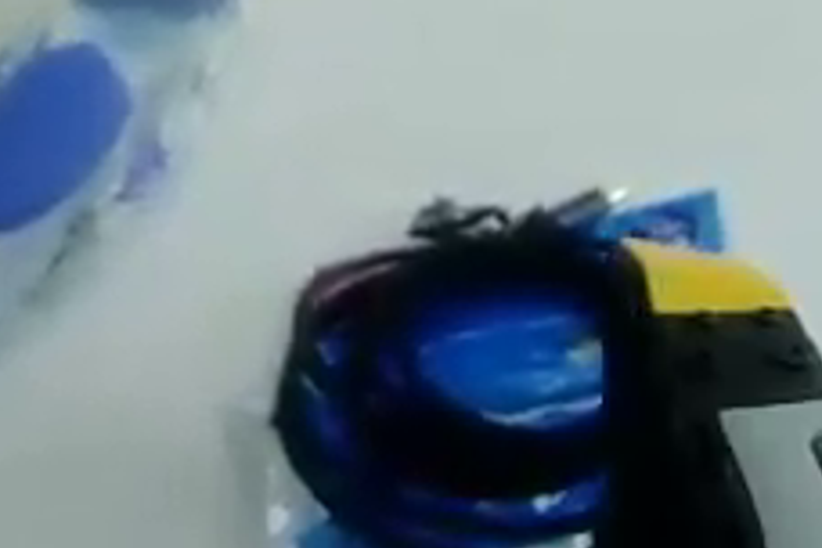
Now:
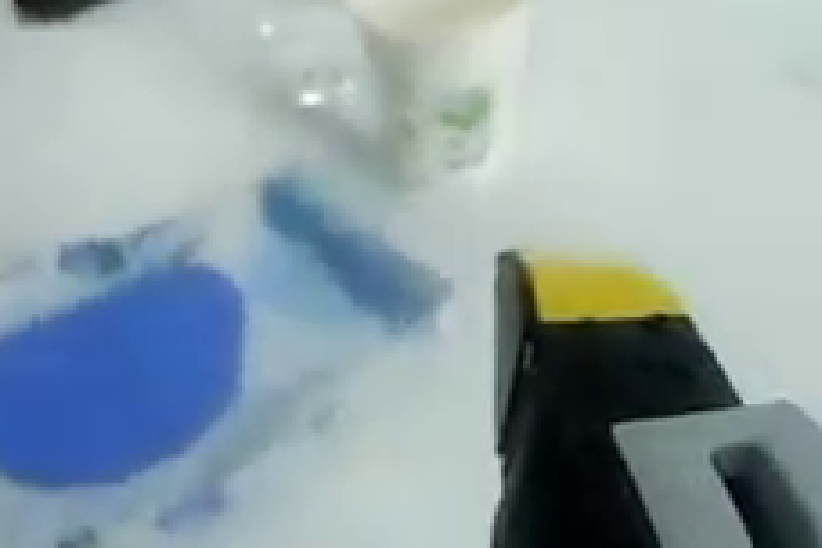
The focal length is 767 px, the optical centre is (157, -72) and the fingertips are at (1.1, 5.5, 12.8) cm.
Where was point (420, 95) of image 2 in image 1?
out of view
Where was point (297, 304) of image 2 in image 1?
[135, 41]
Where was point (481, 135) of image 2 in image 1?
out of view
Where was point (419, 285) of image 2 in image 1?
out of view
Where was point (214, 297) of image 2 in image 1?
[79, 58]
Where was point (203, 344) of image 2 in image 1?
[88, 85]
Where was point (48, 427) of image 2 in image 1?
[6, 185]
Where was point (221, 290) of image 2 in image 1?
[82, 51]
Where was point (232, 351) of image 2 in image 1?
[112, 79]
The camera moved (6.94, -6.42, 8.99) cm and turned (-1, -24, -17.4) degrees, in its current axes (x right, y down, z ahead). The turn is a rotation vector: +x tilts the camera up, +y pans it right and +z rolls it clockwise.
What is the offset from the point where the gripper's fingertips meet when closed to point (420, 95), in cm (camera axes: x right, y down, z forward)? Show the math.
In image 1: out of view, so can't triangulate
Depth ~ 25.1 cm
Right of the camera ~ 9.1 cm
Down from the camera ~ 5.8 cm
From the fingertips = (right, down, depth) - fingertips = (9.1, 5.8, 25.1) - (1.1, 5.5, 12.8) = (8.0, 0.3, 12.3) cm
Between the fingers? no
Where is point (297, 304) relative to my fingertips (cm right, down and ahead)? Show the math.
In image 1: (135, 41)
Lens distortion: too large to triangulate
Depth ~ 22.4 cm
Right of the camera ~ 4.5 cm
Down from the camera ~ 12.2 cm
From the fingertips = (right, down, depth) - fingertips = (4.5, 12.2, 22.4) - (1.1, 5.5, 12.8) = (3.4, 6.7, 9.6) cm
Between the fingers? no
